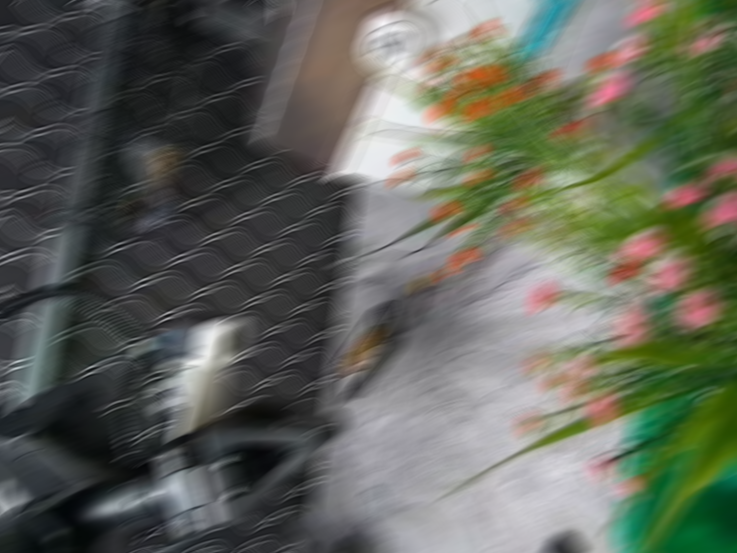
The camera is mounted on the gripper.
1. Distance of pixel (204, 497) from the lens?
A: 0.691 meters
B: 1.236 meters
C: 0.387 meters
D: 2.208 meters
C: 0.387 meters
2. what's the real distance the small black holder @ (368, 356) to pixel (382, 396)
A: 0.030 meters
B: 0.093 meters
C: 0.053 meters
C: 0.053 meters
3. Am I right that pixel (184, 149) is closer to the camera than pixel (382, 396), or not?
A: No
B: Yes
A: No
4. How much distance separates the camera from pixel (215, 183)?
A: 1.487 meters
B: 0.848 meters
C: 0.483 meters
B: 0.848 meters
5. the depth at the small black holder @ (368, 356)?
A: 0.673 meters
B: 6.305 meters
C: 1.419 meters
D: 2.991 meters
A: 0.673 meters
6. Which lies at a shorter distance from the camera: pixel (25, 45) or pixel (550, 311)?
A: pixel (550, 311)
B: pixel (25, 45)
A: pixel (550, 311)
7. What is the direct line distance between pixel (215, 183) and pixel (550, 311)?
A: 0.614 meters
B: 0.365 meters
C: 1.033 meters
A: 0.614 meters
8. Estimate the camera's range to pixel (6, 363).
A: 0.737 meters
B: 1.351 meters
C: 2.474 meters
A: 0.737 meters
